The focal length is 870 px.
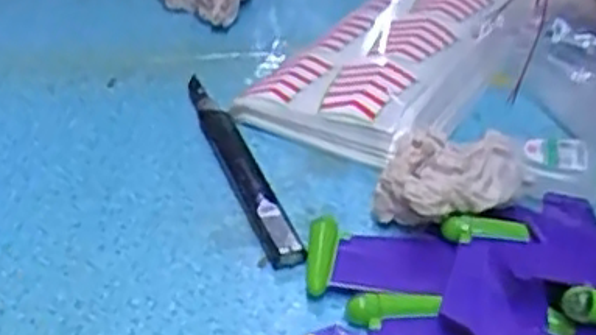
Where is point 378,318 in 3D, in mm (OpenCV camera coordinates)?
(31, 57, 333)

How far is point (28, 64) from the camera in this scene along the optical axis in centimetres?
49.8

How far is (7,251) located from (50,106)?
4.42 inches

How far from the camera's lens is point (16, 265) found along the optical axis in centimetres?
36.6

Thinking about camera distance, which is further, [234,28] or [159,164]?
[234,28]

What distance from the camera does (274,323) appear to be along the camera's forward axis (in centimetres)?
34.1

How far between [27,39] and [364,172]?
0.785ft

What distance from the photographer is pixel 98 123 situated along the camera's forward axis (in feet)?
1.468

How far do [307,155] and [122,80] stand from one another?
4.73 inches

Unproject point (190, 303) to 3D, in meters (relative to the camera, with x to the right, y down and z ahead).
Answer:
(-0.043, 0.054, 0.348)

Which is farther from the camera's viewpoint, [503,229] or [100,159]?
[100,159]

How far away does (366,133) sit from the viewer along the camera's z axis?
1.383 ft

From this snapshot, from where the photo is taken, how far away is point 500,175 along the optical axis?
0.371m

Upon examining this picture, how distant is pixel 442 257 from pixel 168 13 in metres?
0.266

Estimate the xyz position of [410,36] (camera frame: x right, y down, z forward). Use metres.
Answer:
(0.068, -0.080, 0.537)

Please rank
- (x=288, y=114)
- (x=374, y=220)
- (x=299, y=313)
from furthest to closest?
(x=288, y=114) > (x=374, y=220) > (x=299, y=313)

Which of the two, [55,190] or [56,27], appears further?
[56,27]

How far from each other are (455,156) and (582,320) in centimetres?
9.0

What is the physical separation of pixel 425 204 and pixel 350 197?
1.82 inches

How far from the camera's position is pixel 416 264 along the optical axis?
37.0 cm

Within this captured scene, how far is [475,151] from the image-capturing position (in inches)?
14.91

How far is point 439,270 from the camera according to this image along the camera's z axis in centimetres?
36.6

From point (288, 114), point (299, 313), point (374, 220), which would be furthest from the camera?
point (288, 114)
